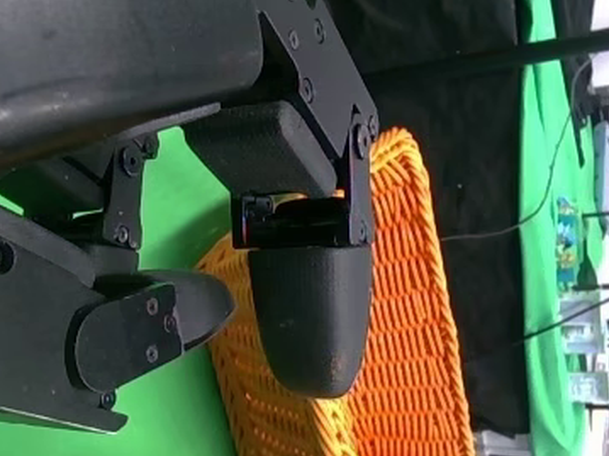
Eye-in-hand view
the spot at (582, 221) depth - 1.12 m
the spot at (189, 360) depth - 0.34 m
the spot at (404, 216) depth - 0.45 m
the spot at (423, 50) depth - 0.86 m
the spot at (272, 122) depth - 0.13 m
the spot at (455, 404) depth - 0.48 m
